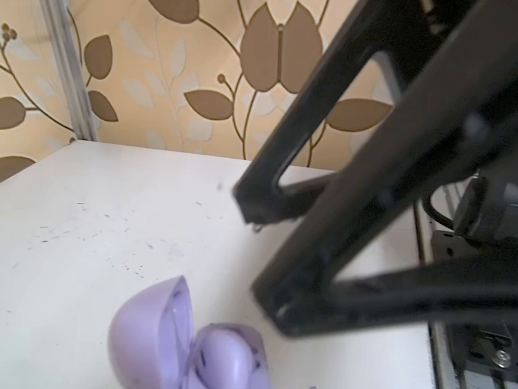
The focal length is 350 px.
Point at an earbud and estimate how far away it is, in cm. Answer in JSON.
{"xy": [225, 361], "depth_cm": 7.6}
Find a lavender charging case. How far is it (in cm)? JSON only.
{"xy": [152, 341], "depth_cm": 7.4}
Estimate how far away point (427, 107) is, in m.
0.053
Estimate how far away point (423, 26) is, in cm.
10.1
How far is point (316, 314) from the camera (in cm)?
7.2
